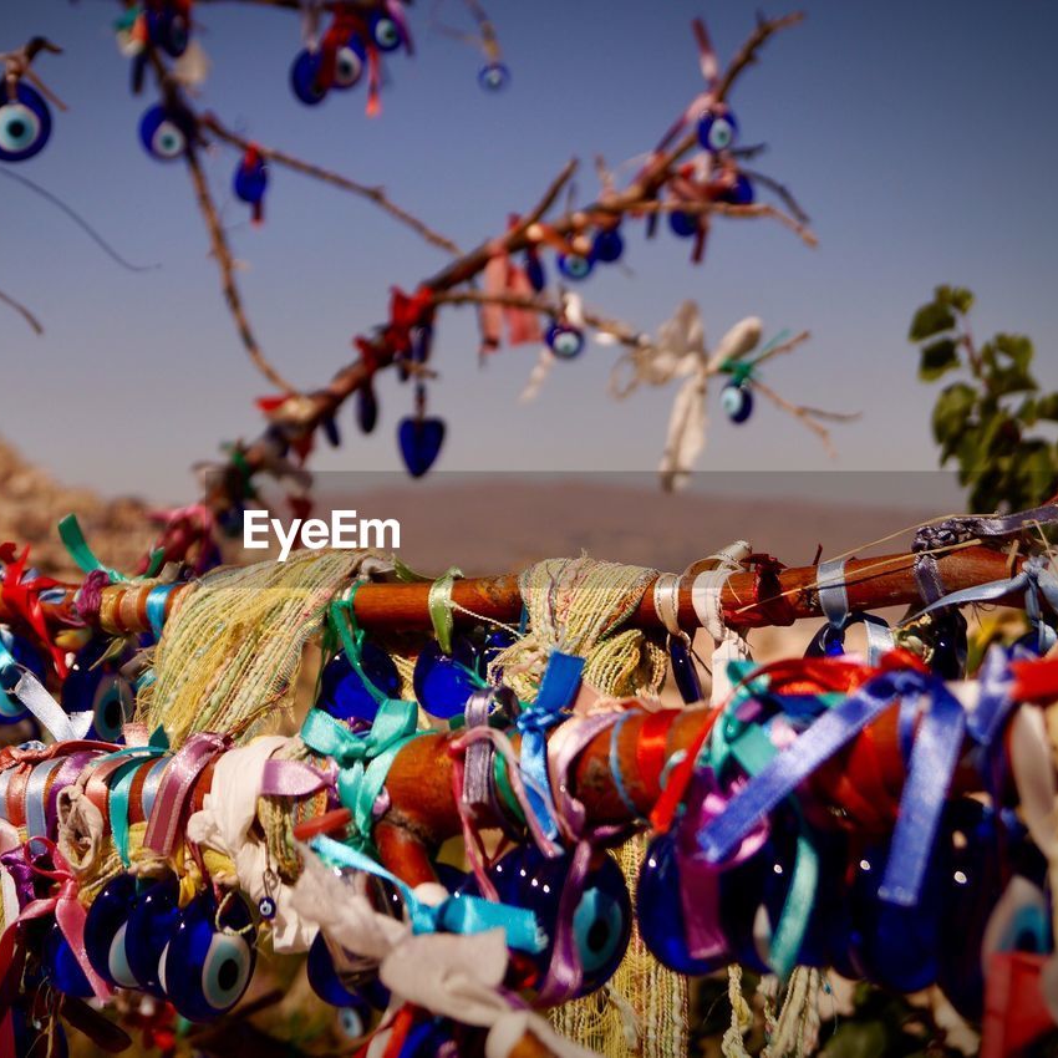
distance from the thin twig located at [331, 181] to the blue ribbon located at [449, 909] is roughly ninety-four centimetres
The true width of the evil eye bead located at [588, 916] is six centimetres.
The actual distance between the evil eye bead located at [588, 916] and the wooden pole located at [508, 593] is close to twenty-five centimetres.
